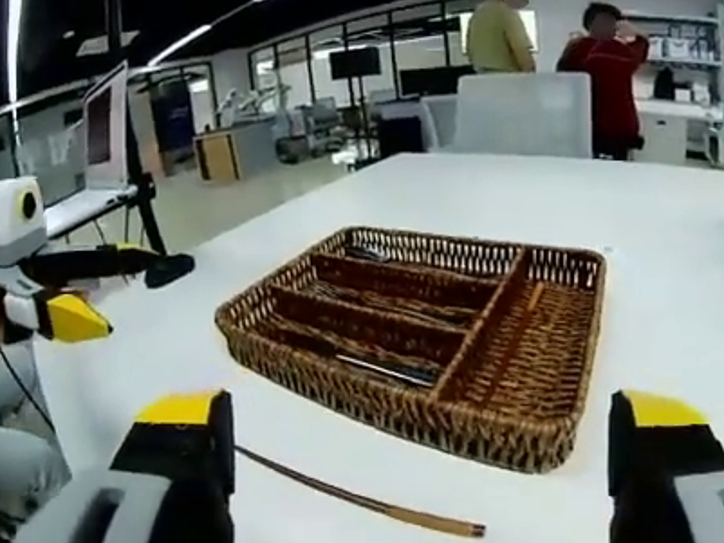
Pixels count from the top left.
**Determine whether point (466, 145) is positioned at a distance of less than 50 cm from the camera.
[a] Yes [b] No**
[b] No

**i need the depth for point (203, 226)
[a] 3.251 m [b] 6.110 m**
[a] 3.251 m

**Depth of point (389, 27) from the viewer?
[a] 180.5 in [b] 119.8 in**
[a] 180.5 in

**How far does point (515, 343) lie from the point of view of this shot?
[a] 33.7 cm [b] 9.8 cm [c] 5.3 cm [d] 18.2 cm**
[a] 33.7 cm

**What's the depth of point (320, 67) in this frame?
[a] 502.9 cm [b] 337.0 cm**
[a] 502.9 cm

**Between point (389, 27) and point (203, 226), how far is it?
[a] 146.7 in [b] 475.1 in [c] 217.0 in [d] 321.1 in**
[a] 146.7 in

